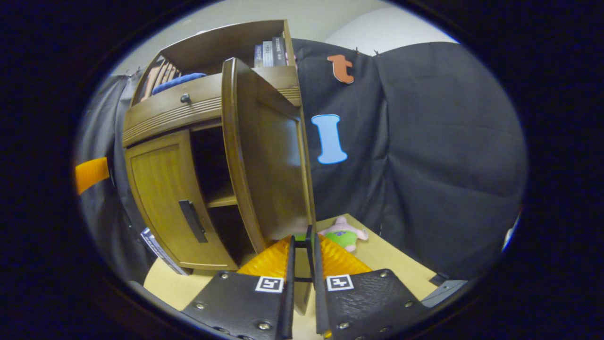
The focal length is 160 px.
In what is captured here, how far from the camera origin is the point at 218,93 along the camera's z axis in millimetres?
267

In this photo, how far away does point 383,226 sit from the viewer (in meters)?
1.046

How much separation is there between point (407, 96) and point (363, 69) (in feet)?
1.325

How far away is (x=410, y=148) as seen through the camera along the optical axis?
742mm

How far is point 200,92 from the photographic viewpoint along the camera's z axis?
0.829ft

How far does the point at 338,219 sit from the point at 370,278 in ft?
2.366

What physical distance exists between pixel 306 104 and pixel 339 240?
78.7 centimetres

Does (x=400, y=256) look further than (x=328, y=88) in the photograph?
No

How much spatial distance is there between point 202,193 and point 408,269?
0.702 metres

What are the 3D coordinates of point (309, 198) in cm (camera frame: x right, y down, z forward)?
(2.0, 7.6, 39.7)

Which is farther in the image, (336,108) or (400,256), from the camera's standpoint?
(336,108)

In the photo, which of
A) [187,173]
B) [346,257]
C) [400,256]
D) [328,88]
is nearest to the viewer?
[346,257]

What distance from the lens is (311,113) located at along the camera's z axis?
30.92 inches

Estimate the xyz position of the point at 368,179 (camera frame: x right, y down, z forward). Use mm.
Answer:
(443, 44, 948)

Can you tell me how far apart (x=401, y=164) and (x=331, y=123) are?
53.6 centimetres

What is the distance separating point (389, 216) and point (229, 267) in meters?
1.119

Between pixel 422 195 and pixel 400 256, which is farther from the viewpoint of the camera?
pixel 422 195

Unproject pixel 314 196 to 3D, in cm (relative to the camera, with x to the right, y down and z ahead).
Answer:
(7.5, 15.5, 89.1)

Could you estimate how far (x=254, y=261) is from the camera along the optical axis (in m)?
0.091

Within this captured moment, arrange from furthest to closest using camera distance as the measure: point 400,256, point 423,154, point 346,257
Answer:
1. point 423,154
2. point 400,256
3. point 346,257

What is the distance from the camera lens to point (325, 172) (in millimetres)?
871

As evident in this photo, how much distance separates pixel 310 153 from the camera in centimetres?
83.1

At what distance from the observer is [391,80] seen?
719mm
